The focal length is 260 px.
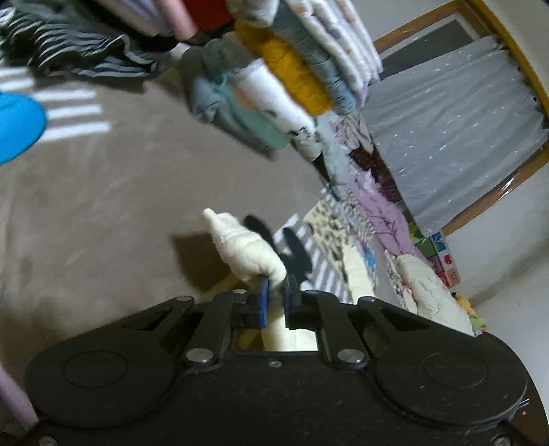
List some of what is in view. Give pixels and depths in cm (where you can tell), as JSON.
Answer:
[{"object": "blanket", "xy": [102, 191], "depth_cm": 14.8}, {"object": "striped dark garment", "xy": [69, 51]}]

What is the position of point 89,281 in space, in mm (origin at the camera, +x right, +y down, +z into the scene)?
(-106, 34, 114)

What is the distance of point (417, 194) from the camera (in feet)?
5.141

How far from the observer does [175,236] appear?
189 millimetres

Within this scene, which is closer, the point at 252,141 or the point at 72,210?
the point at 72,210

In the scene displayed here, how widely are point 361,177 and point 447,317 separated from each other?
86.2 centimetres

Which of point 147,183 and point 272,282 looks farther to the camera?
point 147,183

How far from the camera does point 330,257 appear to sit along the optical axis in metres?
0.467

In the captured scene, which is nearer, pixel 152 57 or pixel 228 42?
pixel 152 57

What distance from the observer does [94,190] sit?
0.467 ft

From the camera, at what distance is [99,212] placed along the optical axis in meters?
0.140

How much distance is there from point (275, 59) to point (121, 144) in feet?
0.735

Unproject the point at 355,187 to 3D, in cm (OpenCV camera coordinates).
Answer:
(41.8, -17.7, 129.0)

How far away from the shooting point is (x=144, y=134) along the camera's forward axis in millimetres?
212

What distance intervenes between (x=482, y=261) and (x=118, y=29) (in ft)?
7.752

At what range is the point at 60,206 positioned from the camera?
115mm

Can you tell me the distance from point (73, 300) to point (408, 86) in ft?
6.283

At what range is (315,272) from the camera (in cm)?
37.5
